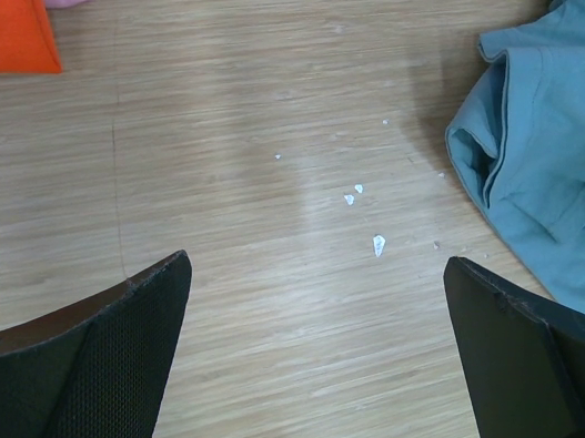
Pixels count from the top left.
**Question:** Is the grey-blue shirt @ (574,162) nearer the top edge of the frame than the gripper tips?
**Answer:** yes

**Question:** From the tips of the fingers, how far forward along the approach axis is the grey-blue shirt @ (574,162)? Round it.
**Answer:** about 15 centimeters

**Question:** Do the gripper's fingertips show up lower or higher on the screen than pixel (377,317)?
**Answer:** higher

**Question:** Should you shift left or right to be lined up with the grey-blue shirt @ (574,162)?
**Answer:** right

